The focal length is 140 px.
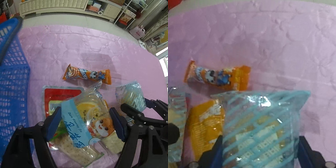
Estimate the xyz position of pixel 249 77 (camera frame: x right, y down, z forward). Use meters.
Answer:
(-0.003, -0.009, 0.189)

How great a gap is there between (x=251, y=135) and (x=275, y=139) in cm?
1.7

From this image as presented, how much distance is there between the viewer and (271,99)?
9.9 centimetres

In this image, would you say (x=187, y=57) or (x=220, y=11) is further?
(x=220, y=11)

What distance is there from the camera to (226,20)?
0.846 ft

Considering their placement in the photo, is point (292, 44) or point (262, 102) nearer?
point (262, 102)

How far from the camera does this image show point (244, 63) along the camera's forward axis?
0.202m

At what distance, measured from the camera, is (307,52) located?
0.606 ft

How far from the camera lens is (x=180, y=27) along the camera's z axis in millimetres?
302

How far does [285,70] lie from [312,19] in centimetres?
11.7

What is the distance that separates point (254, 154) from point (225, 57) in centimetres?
16.4

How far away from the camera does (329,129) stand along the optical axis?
0.447 ft

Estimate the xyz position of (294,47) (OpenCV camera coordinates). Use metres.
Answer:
(0.060, -0.055, 0.193)

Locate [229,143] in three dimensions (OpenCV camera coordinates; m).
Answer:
(-0.017, 0.044, 0.096)

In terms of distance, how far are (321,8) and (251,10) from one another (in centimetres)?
13.7

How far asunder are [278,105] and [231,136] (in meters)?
0.042

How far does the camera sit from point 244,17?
24.8 cm

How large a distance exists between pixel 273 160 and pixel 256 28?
8.23 inches

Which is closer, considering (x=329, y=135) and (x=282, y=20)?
(x=329, y=135)

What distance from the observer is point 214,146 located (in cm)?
9.0

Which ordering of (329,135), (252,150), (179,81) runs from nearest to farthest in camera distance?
1. (252,150)
2. (329,135)
3. (179,81)

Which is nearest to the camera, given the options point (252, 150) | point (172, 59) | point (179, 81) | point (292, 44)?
point (252, 150)

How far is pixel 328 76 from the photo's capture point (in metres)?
0.163
